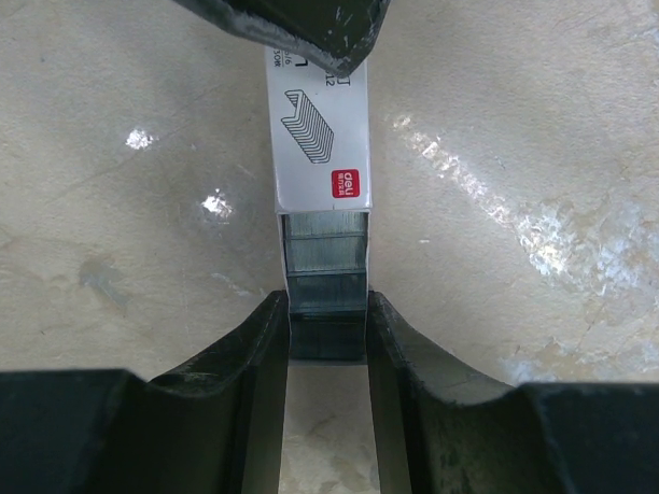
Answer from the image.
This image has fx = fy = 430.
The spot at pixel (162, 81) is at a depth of 14 centimetres.
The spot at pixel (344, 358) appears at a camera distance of 14 centimetres.
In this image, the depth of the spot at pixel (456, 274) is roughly 15 centimetres.
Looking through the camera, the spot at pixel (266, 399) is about 8 centimetres away.
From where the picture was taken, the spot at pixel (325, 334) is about 14 centimetres away.
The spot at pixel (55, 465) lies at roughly 3 centimetres from the camera.
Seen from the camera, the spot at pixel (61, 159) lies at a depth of 15 centimetres.
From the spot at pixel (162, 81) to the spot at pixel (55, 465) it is 14 centimetres.
